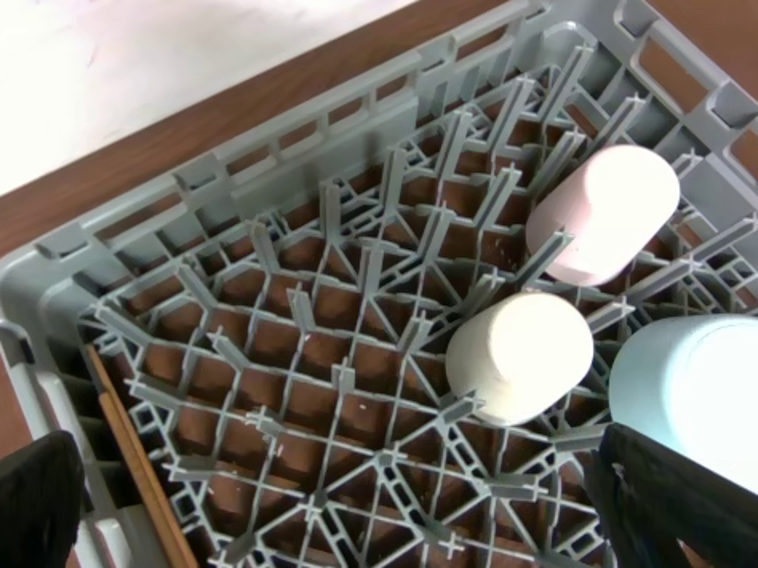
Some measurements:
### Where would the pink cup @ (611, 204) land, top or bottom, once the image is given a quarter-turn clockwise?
bottom

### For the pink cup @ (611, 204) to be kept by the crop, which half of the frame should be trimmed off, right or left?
left

